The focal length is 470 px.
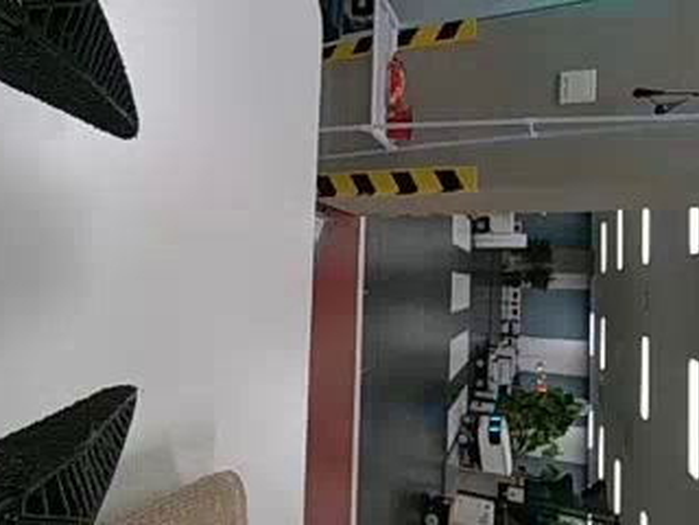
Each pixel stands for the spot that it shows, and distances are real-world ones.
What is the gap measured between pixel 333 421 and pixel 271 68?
269.1 centimetres

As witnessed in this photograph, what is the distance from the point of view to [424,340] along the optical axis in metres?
5.056

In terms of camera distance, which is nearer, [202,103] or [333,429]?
[202,103]

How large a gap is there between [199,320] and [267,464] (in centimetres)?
16.3

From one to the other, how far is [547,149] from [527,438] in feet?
24.407

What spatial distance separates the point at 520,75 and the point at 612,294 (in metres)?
9.735

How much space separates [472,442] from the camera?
712.5 cm

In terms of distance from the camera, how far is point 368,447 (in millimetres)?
3390

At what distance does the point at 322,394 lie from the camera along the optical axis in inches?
105.69

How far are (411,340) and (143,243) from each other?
14.383 ft

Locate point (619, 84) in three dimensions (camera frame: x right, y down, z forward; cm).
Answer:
(99.2, -65.7, 177.2)

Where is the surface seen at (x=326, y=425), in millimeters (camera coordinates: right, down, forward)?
(-137, 951, 2760)

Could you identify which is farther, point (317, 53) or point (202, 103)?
point (317, 53)

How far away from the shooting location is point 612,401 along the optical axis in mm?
9866

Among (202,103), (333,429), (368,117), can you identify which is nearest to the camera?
(202,103)

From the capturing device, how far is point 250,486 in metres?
0.376

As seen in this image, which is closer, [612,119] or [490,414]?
[612,119]

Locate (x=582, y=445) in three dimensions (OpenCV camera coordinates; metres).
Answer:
(5.786, 4.554, 12.009)

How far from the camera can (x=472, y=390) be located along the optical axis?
8852 mm

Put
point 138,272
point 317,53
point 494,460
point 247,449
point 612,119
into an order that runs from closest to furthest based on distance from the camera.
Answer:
1. point 138,272
2. point 247,449
3. point 317,53
4. point 612,119
5. point 494,460

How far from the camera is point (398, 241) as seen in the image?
404.4 cm

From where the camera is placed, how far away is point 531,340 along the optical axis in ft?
45.390

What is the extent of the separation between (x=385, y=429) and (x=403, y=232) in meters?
1.633
